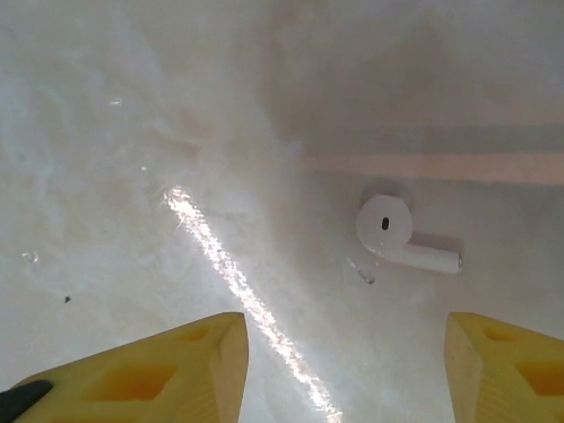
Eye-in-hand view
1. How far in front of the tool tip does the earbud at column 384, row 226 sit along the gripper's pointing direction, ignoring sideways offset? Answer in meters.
0.042m
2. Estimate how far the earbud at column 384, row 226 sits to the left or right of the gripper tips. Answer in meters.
Right by 0.012m
